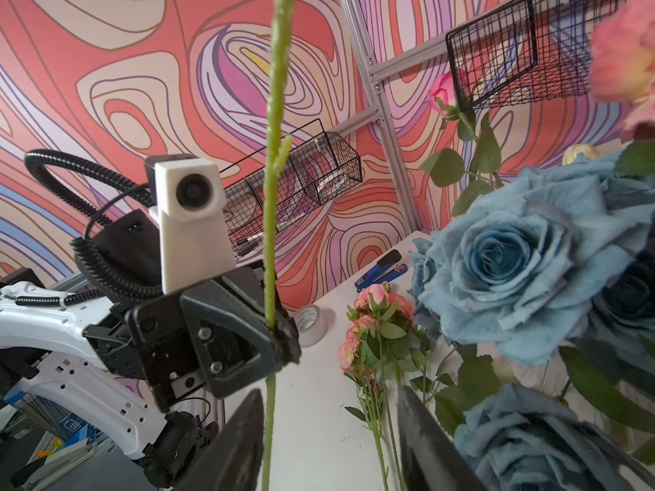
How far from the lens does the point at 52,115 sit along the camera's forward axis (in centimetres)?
54.0

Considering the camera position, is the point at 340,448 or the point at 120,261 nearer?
the point at 120,261

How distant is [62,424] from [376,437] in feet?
2.77

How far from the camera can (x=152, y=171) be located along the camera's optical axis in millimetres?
174

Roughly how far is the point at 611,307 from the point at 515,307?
2.67 inches

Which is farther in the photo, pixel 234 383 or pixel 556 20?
pixel 556 20

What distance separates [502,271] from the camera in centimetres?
13.4

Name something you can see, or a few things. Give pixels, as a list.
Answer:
- stem (270, 212)

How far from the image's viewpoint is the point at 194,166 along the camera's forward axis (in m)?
0.17

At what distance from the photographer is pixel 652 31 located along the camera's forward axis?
0.280ft

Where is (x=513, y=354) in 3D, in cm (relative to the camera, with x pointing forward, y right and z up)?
(12.6, 8.6, -4.7)

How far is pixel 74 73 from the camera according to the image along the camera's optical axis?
1.751ft

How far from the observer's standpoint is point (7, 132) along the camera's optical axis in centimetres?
52.4

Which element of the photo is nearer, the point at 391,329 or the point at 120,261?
the point at 120,261

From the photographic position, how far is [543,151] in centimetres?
48.5

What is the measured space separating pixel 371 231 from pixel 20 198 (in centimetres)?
83.0

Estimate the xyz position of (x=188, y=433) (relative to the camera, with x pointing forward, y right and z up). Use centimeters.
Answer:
(47.4, -23.6, -29.8)

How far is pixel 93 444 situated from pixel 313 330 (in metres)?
0.61
